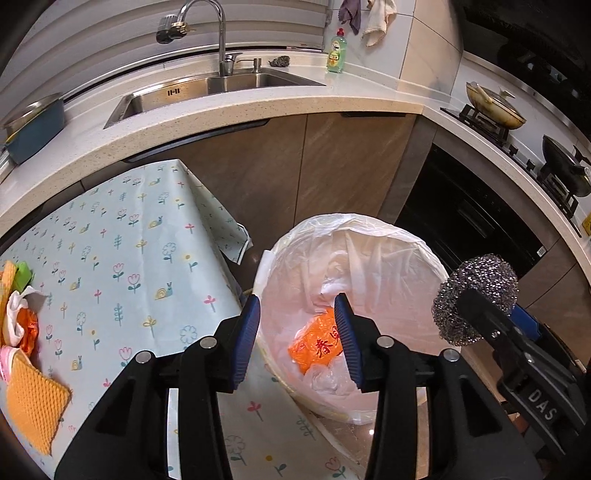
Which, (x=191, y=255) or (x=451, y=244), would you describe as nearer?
(x=191, y=255)

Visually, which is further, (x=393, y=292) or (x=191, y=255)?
(x=393, y=292)

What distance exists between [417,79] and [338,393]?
1.121 metres

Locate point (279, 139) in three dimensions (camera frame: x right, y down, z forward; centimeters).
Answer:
(-3.9, -22.9, 48.1)

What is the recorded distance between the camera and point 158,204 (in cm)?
25.9

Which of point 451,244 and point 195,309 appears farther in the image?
point 451,244

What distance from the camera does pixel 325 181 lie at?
0.681 meters

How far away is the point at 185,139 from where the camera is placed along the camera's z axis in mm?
350

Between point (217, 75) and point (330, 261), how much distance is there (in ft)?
2.593

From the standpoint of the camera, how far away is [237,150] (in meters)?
0.444

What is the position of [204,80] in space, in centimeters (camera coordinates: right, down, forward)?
(-33.9, -58.4, 63.5)

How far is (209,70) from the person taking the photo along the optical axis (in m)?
0.671

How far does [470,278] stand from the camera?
4.48 inches

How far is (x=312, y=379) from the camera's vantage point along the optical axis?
347mm

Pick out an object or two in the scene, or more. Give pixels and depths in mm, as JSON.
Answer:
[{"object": "orange wrapper", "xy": [314, 342], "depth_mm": 382}]

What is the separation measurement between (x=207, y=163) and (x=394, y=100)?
0.562 meters

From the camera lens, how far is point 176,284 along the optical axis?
0.192 m

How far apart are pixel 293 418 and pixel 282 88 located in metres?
0.592
